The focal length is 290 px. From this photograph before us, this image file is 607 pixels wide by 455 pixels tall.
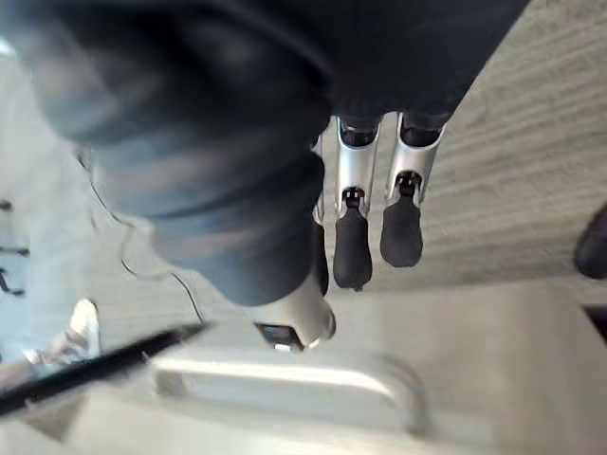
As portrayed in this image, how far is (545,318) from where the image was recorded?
127mm

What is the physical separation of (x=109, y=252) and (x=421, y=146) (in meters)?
1.180

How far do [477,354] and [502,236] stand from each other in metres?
0.382

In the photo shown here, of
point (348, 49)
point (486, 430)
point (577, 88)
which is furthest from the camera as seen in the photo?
point (577, 88)

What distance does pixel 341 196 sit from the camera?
151mm

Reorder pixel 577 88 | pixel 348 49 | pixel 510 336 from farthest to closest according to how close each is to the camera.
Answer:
pixel 577 88 > pixel 510 336 > pixel 348 49

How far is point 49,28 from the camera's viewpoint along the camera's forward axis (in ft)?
0.100

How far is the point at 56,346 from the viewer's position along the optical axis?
114.1cm

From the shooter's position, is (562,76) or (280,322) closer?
(280,322)

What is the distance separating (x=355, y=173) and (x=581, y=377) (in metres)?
0.117

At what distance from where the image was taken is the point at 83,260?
117.1 centimetres

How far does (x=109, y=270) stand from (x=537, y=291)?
4.032ft

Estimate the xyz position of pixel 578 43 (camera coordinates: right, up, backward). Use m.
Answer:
(0.351, 0.244, -0.344)

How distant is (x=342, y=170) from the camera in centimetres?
13.8

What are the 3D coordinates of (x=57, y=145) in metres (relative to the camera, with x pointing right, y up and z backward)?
(-0.928, 0.365, -1.113)

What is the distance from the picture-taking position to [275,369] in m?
0.158

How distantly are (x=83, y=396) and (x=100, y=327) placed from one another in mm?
1277

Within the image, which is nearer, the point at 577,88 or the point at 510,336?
the point at 510,336

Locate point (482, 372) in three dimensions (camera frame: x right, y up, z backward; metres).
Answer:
(0.074, -0.053, -0.115)

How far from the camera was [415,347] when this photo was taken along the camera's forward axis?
0.441ft

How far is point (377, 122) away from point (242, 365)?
149 mm

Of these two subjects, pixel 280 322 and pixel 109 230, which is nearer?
pixel 280 322

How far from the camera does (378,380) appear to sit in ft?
0.419
